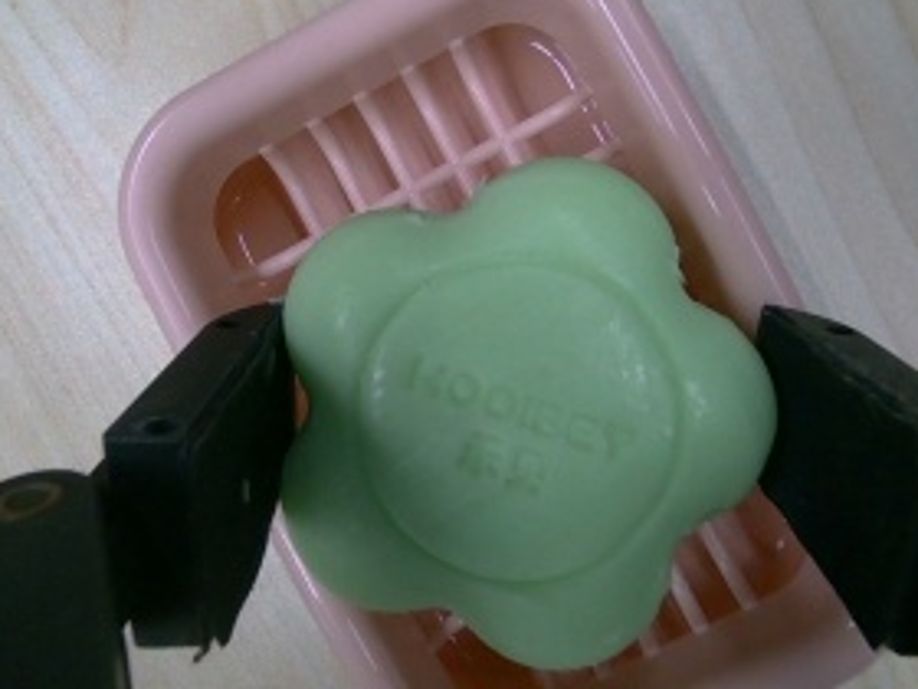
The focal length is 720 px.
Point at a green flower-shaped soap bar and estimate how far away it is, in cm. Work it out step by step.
Pixel: (542, 424)
Edge pixels: (314, 410), (773, 418)
Size in the image = √((773 - 314)² + (418 - 410)²) = 459 px
Physical size ≈ 4.9 cm
Depth = focal length · physical size / size in the image = 720 · 4.9 / 459 = 7.7 cm
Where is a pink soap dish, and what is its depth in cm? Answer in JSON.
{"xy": [490, 63], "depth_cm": 11.6}
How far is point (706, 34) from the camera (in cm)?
13.1
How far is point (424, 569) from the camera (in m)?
0.07
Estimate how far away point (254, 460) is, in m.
0.08
